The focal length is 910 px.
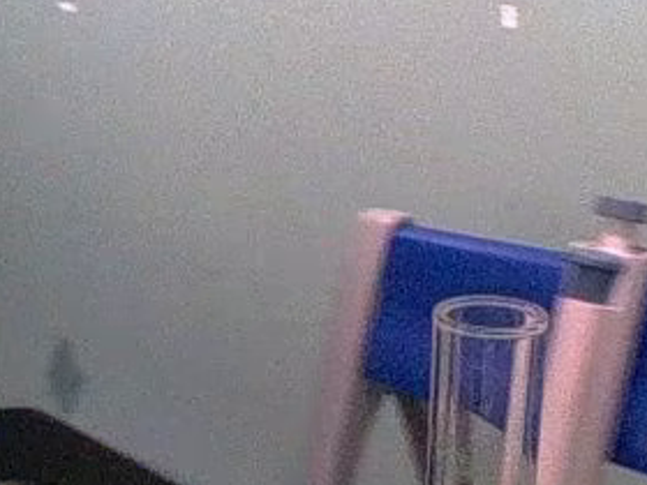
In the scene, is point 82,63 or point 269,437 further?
point 82,63

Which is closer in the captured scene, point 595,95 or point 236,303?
point 595,95

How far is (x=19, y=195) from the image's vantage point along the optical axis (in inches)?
34.88

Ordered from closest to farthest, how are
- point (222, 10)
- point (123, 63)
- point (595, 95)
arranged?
point (595, 95) → point (222, 10) → point (123, 63)

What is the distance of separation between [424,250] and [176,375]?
406 millimetres

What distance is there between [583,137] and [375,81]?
0.14m

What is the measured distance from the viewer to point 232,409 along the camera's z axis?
69.3cm

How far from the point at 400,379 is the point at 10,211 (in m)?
0.62

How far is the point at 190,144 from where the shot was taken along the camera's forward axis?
2.228 ft

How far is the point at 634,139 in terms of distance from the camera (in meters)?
0.42

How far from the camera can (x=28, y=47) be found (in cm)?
83.0

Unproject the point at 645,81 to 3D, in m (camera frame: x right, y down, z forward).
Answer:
(0.151, -0.075, 0.411)

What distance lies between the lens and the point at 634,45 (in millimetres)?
413

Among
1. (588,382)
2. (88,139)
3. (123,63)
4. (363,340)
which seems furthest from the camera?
(88,139)

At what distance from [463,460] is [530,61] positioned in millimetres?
358

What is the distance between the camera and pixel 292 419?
0.64 m

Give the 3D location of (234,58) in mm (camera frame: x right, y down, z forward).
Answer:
(-59, -125, 628)

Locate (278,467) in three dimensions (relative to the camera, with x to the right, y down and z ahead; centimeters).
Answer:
(-3.1, 16.2, 66.2)

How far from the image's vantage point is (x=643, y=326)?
30.2 cm

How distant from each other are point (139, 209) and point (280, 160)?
179 millimetres

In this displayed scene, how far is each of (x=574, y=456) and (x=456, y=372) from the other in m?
0.18

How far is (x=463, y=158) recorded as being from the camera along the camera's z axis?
1.634ft

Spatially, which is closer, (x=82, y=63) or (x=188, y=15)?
(x=188, y=15)
